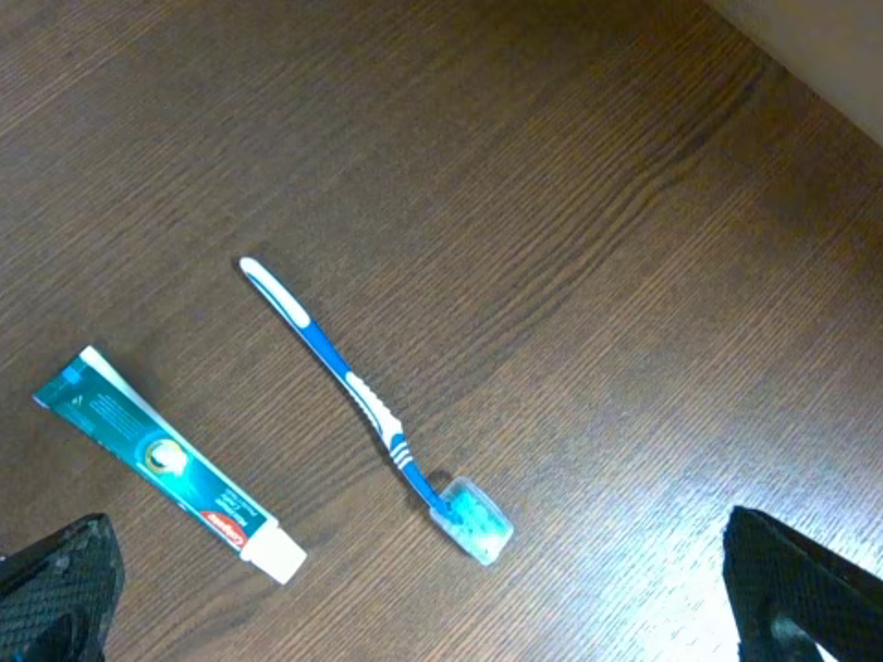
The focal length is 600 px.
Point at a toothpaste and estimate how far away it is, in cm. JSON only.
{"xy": [89, 394], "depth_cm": 27.6}
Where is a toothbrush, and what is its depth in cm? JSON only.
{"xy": [466, 513], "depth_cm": 27.1}
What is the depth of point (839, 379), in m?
0.313
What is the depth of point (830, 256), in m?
0.332
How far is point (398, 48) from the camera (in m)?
0.350
